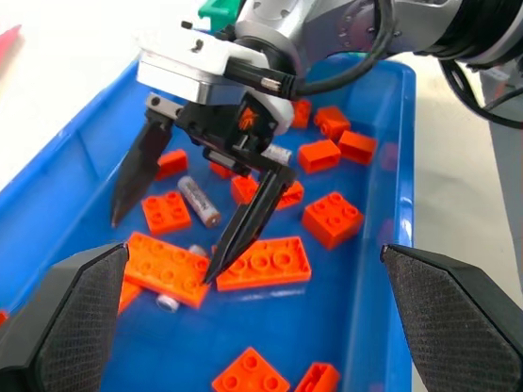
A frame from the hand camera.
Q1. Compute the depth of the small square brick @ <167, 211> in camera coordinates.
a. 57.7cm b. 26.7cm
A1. b

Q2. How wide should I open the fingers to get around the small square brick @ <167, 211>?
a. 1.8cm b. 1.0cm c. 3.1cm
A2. c

